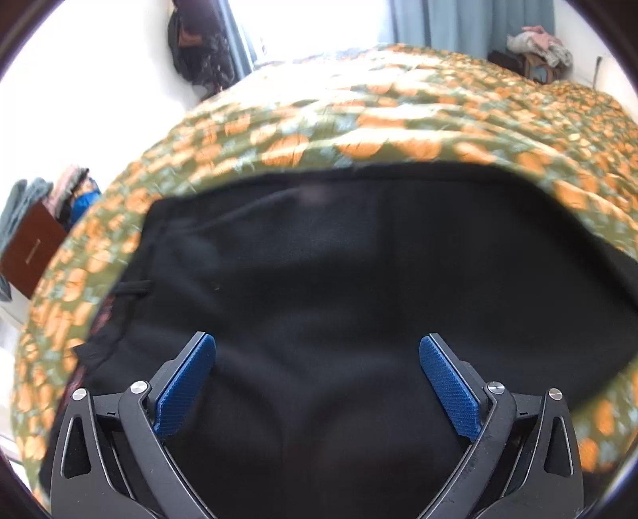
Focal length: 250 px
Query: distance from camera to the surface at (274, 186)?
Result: 7.3 inches
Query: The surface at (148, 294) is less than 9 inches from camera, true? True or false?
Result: True
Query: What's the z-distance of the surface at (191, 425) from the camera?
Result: 3.5 inches
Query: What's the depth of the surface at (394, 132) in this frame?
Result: 7.9 inches
